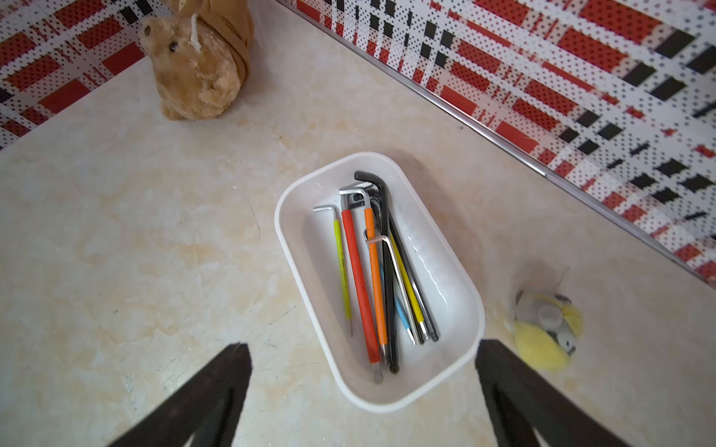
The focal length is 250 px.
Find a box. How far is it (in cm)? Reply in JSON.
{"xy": [446, 271], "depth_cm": 31.5}
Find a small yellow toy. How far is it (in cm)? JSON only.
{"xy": [543, 336], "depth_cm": 27.0}
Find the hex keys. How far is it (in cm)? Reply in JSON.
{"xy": [377, 280], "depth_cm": 31.6}
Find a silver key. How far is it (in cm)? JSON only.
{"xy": [398, 276], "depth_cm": 32.2}
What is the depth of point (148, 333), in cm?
30.8
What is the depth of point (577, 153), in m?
0.38
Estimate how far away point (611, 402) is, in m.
0.29
